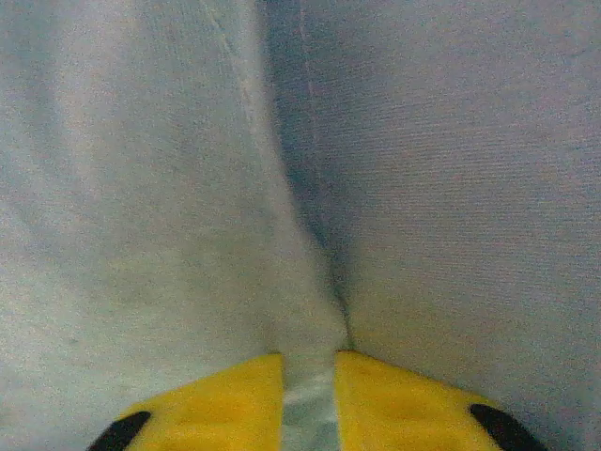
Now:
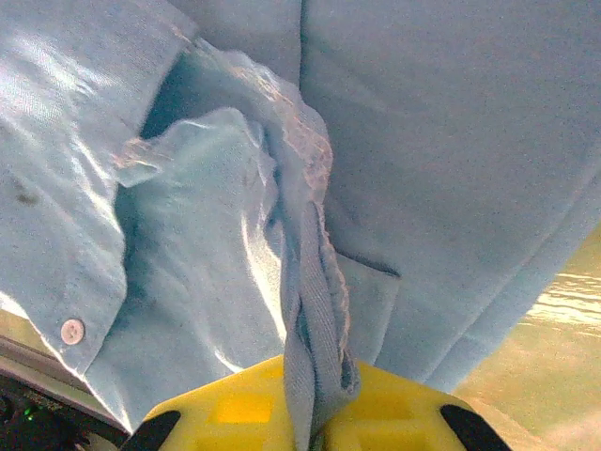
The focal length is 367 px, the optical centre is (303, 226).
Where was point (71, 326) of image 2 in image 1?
out of view
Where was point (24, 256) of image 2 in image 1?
out of view
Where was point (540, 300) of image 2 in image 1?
out of view
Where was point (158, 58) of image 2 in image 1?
out of view
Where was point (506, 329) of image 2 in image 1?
out of view
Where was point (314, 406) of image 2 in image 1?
moved
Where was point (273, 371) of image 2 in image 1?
moved
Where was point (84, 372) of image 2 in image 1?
out of view
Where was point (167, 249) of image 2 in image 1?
out of view
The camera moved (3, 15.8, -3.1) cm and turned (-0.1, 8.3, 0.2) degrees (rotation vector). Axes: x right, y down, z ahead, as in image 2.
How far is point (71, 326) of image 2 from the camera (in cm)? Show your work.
Same point in image 1: out of view, so can't triangulate
Depth by eye ≈ 16.8 cm
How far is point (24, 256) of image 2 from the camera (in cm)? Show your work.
Same point in image 1: out of view, so can't triangulate
Depth by eye ≈ 17.2 cm
